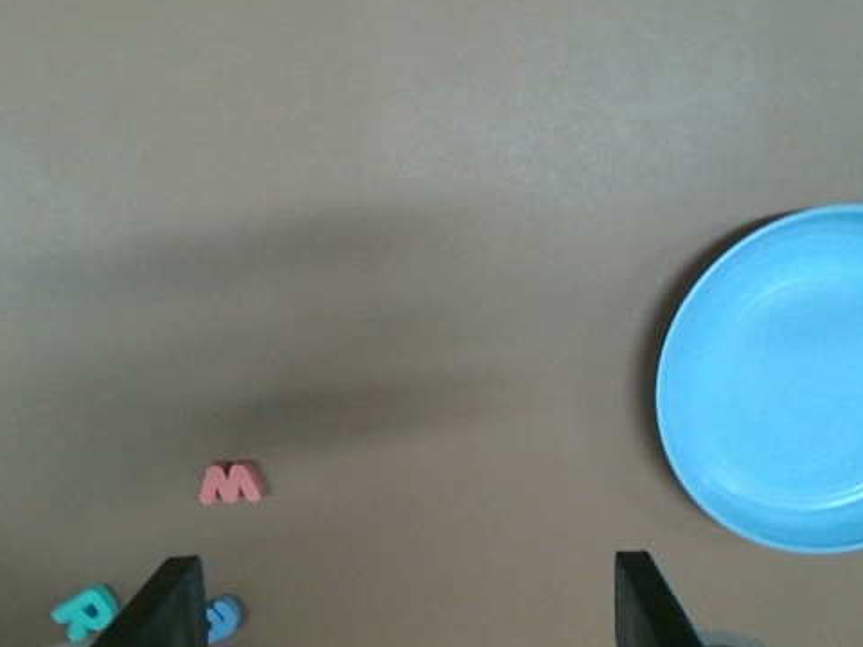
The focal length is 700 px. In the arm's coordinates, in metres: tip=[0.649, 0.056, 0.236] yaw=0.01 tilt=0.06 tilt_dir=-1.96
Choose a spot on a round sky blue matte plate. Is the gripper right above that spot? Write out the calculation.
Round sky blue matte plate: at (842, 374)
Going straight down, the gripper lands at: (444, 341)
Gap right in the image ≈ 0.232 m
Gap up in the image ≈ -0.021 m
Image right, in the arm's axes = (cos(yaw), sin(yaw)) = (cos(0.01), sin(0.01)) = (1.000, 0.010)
Image up, in the arm's axes = (-sin(yaw), cos(yaw)) = (-0.010, 1.000)
Move = gap right × image right + gap up × image up = 0.232 × (1.000, 0.010) + (-0.021) × (-0.010, 1.000) = (0.232, -0.019) m
Goal = tip + move = (0.649, 0.056) + (0.232, -0.019) = (0.881, 0.037) m
Distance to move = √(0.232² + (-0.019)²) = 0.233 m
Lined up (within 0.02 m)? 0.233 ≥ 0.02, so no
